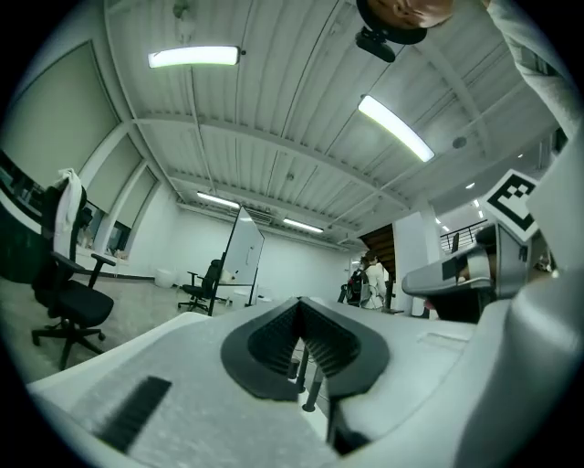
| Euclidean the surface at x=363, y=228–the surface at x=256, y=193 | 10.1 feet. |
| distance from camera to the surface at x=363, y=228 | 12.2 feet. |
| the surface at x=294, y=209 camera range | 11.6 feet. |
